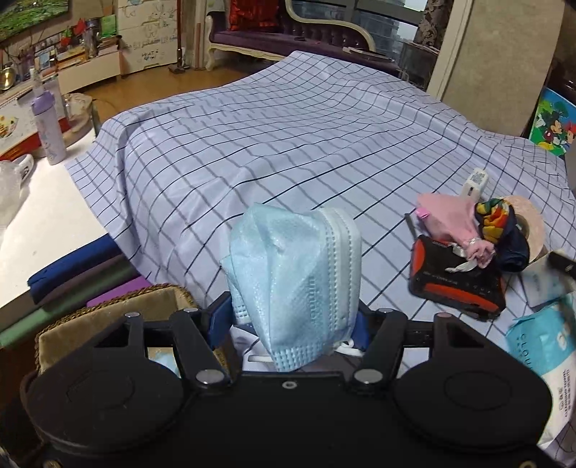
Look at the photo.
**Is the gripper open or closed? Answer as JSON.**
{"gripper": "closed"}

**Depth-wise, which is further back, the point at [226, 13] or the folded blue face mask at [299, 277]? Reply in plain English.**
The point at [226, 13] is the more distant one.

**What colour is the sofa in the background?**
The sofa is dark purple.

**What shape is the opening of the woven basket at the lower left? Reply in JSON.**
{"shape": "rectangular with rounded corners"}

